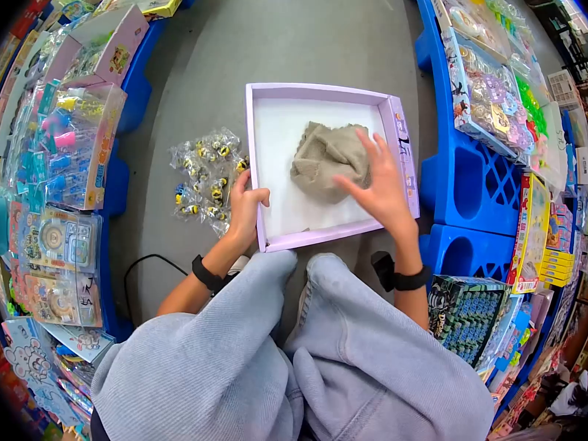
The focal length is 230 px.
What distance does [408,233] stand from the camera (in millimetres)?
276

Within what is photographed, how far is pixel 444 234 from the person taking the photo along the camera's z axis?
14.08 inches

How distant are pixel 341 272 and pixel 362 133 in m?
0.200

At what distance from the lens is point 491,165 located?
36.1 centimetres

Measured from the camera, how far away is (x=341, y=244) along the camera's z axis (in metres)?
0.509

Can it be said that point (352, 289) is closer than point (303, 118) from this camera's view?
Yes

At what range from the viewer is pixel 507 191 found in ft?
1.216

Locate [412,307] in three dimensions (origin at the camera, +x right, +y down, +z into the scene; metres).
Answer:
(0.174, 0.130, 0.284)

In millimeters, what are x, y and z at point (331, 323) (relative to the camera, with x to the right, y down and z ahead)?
(52, 145, 295)

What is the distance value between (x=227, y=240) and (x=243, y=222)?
38 mm

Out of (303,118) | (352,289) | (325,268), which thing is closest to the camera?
(352,289)

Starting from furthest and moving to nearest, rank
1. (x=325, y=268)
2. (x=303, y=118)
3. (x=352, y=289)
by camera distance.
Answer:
1. (x=303, y=118)
2. (x=325, y=268)
3. (x=352, y=289)

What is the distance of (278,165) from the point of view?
39.0 cm

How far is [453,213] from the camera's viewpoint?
1.176ft

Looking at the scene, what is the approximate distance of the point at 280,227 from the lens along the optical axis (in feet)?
1.323

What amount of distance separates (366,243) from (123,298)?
61.2cm

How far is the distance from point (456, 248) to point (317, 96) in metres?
0.469

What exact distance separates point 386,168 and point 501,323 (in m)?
0.557

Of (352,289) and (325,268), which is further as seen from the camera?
(325,268)

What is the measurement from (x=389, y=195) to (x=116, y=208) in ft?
1.651

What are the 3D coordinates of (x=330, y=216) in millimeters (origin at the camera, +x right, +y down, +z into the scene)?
(69, -7, 422)

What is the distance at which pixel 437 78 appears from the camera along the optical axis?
355mm
